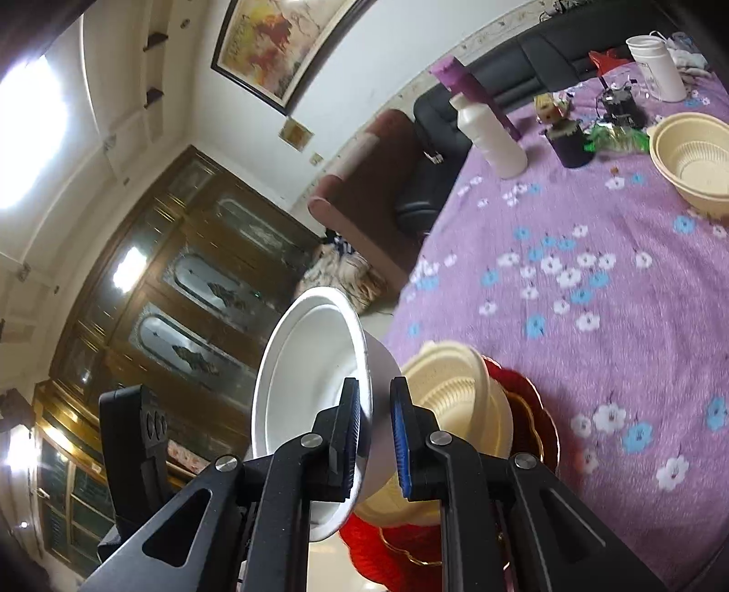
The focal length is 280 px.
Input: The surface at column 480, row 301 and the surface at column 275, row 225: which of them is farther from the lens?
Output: the surface at column 275, row 225
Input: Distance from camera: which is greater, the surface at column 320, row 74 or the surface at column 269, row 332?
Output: the surface at column 269, row 332
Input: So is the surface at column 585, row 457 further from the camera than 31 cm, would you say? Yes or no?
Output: no
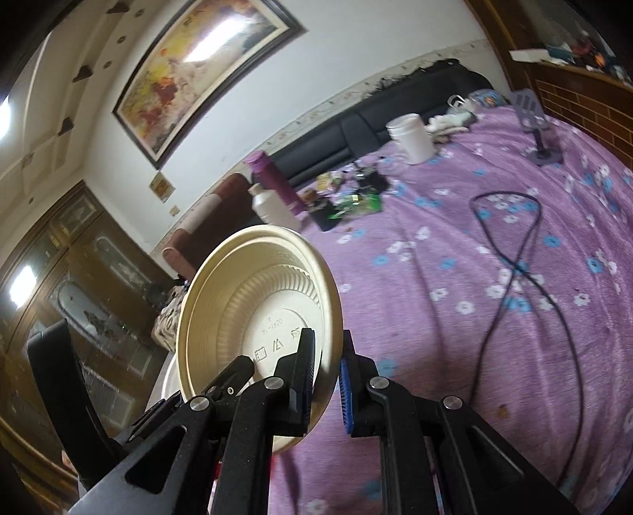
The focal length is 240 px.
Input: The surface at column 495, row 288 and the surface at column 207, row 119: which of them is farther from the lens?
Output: the surface at column 207, row 119
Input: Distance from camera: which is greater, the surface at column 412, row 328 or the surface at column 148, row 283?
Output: the surface at column 148, row 283
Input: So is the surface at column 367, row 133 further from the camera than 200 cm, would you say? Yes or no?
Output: no
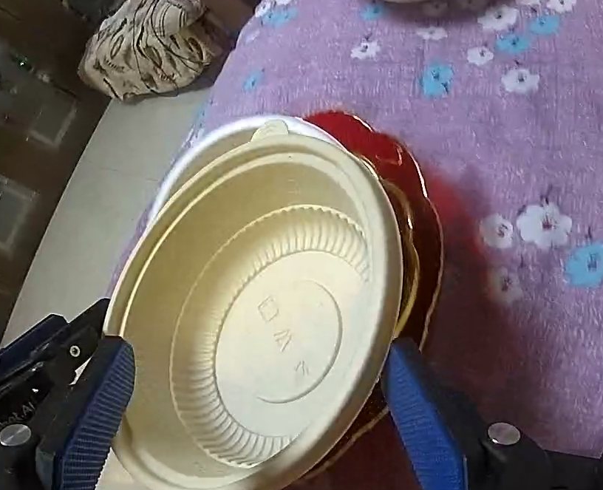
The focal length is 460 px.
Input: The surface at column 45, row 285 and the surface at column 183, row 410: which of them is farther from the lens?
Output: the surface at column 45, row 285
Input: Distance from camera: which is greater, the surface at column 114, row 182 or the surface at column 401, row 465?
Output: the surface at column 114, row 182
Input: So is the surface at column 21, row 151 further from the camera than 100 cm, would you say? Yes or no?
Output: yes
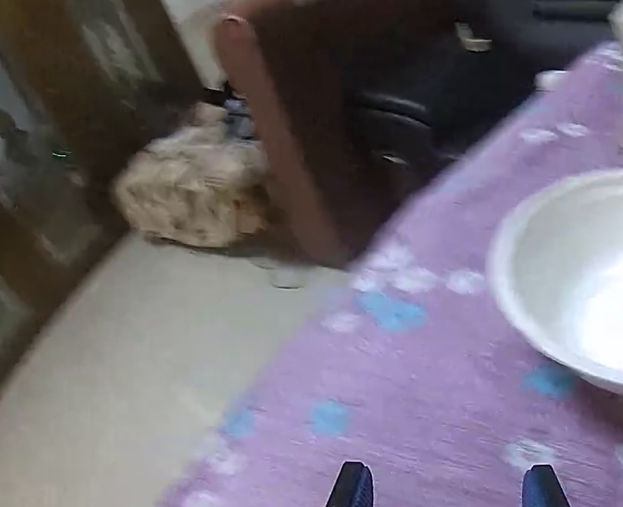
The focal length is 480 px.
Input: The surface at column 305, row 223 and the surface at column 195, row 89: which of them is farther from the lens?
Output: the surface at column 195, row 89
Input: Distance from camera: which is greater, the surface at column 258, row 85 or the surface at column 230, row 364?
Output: the surface at column 230, row 364
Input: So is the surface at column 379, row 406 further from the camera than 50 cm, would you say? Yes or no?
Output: no
